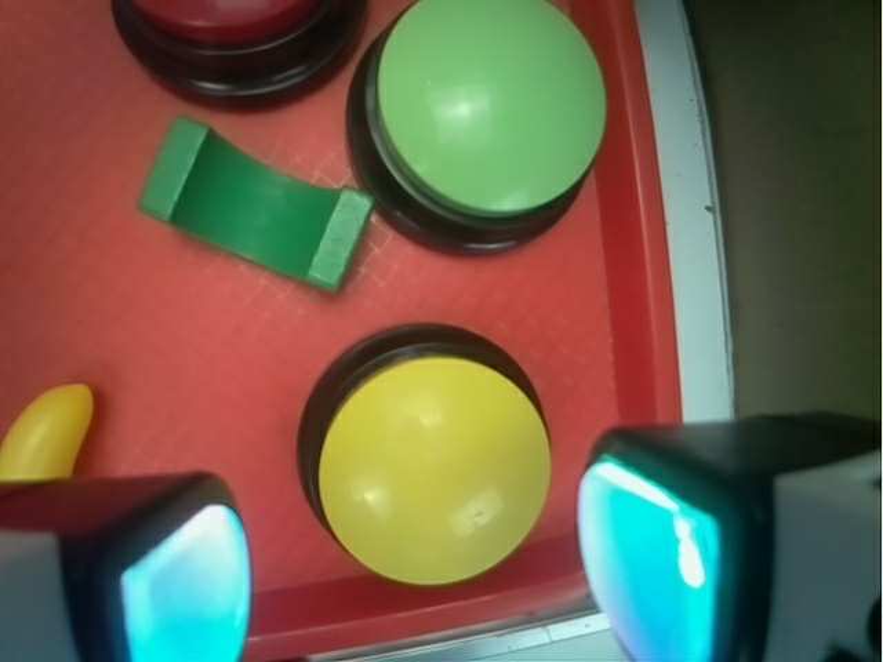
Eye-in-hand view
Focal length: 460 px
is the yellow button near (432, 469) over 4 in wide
No.
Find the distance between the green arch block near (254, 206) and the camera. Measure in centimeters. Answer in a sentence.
The green arch block near (254, 206) appears at a camera distance of 14.3 cm.
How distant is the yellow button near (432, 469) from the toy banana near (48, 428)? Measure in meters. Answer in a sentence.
Measured point to point, the toy banana near (48, 428) and the yellow button near (432, 469) are 0.122 m apart.
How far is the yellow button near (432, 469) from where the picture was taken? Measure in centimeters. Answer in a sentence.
Measured from the camera, the yellow button near (432, 469) is 13.2 cm away.
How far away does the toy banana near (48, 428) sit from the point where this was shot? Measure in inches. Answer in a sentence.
The toy banana near (48, 428) is at a depth of 5.4 in.
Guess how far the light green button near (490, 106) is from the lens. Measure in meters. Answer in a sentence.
Seen from the camera, the light green button near (490, 106) lies at a depth of 0.128 m.
